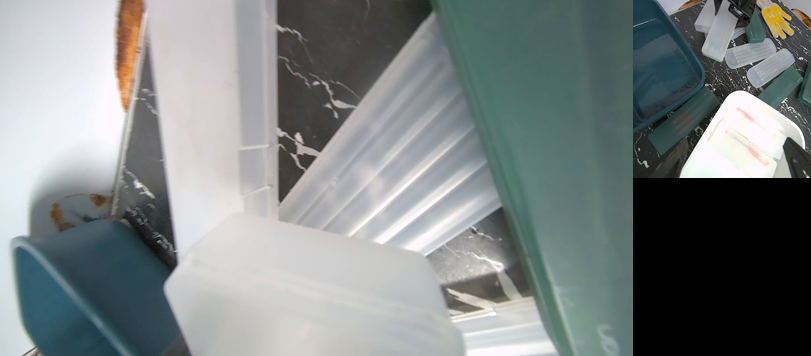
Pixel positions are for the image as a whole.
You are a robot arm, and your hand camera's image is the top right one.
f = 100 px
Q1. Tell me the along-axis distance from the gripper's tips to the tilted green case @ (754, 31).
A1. about 380 mm

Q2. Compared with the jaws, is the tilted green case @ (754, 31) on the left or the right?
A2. right

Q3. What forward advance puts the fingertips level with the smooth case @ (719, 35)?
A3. about 277 mm

